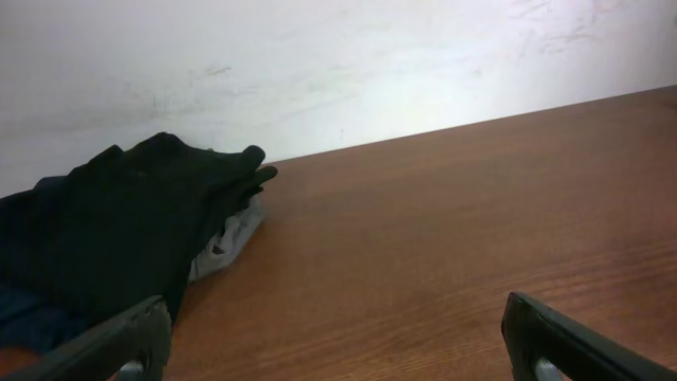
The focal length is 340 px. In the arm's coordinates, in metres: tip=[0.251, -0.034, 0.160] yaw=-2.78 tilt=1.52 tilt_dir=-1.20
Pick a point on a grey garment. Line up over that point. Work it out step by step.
Grey garment: pixel (227, 243)
Going straight down, the gripper lands: below the image
Gap right in the image: about -0.140 m
Gap up in the image: about 0.232 m
Image right, in the arm's axes = (cos(yaw), sin(yaw)) = (cos(-2.78), sin(-2.78)) = (-0.935, -0.354)
Image up, in the arm's axes = (-sin(yaw), cos(yaw)) = (0.354, -0.935)
Move = gap right * image right + gap up * image up = -0.140 * (-0.935, -0.354) + 0.232 * (0.354, -0.935) = (0.213, -0.167) m
Goal = tip + move = (0.251, -0.034) + (0.213, -0.167) = (0.464, -0.201) m
Length of the move = sqrt(0.213^2 + (-0.167)^2) = 0.271 m
Lined up already (within 0.02 m)? 0.271 >= 0.02, so no
